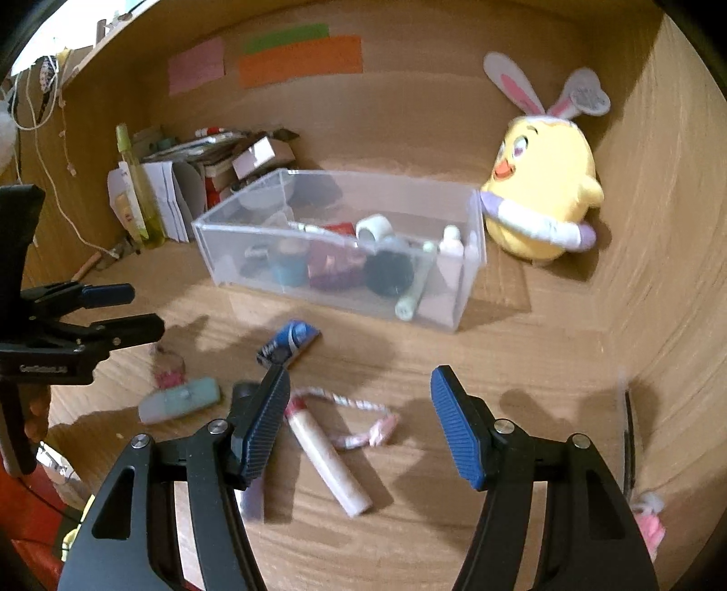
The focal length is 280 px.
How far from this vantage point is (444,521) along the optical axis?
11.6 centimetres

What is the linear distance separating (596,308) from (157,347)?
461 millimetres

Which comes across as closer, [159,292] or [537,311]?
[537,311]

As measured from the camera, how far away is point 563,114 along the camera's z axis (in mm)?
201

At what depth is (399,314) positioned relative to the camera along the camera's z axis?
0.229m

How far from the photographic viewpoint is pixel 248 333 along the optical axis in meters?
0.231

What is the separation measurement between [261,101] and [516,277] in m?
0.456

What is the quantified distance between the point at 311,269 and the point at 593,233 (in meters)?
0.289

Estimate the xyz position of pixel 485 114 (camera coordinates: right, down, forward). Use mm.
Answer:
(178, -261, 298)

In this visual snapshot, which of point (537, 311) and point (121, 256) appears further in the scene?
point (121, 256)

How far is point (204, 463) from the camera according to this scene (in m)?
0.056

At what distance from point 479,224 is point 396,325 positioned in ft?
0.357

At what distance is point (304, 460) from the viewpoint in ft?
0.489

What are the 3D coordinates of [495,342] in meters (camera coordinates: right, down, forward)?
(0.114, 0.034, 0.212)

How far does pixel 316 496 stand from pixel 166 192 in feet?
1.347

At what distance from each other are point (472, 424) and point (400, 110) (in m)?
0.401

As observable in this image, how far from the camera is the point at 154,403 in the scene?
0.157m

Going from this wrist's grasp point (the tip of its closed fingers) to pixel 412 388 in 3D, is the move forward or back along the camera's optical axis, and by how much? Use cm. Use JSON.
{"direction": "forward", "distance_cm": 5.8}

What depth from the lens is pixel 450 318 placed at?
0.701 ft

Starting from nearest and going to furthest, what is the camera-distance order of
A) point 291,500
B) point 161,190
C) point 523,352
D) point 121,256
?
1. point 291,500
2. point 523,352
3. point 161,190
4. point 121,256

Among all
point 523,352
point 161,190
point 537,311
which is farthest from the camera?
point 161,190

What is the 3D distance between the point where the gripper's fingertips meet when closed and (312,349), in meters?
0.095

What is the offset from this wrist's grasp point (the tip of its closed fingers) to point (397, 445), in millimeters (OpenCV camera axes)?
(23, 52, 27)

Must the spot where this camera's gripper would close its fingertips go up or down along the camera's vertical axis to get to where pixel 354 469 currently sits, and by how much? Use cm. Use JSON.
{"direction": "down", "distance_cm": 6.3}

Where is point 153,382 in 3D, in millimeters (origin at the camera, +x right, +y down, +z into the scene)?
(-177, 69, 188)

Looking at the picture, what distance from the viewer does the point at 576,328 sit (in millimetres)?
215
